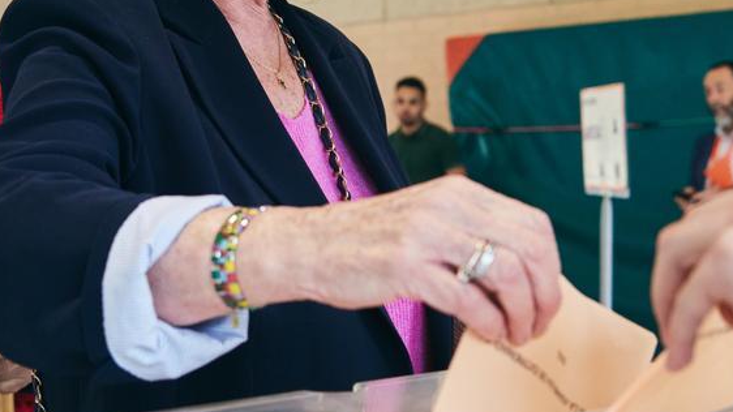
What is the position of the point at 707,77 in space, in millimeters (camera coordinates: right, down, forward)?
(1719, -650, 7105)

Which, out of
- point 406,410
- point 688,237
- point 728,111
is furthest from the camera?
point 728,111

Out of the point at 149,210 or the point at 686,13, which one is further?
the point at 686,13

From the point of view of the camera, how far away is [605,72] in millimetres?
7526

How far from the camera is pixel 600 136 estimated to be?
17.6ft

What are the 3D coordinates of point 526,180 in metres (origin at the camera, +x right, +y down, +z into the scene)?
(0.90, -0.14, 7.88)

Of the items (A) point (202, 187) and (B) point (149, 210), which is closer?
(B) point (149, 210)

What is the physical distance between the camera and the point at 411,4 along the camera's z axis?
8694 mm

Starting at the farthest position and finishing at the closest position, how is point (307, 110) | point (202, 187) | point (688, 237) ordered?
point (307, 110), point (202, 187), point (688, 237)

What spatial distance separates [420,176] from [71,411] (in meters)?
6.86

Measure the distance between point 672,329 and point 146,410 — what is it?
50 centimetres

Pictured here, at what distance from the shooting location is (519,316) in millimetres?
836

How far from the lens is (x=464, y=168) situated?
8131 millimetres

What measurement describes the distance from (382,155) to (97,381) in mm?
537

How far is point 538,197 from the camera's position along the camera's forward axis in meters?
7.80

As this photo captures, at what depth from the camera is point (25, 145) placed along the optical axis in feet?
3.25

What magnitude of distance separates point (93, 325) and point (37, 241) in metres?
0.07

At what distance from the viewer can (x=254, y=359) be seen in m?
1.16

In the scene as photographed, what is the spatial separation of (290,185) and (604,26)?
21.3 feet

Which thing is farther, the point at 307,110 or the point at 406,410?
the point at 307,110

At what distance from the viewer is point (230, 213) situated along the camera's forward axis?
0.89 m

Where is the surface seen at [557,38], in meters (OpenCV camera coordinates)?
(1.05, -0.92, 7.70)

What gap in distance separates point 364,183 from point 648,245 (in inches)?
243
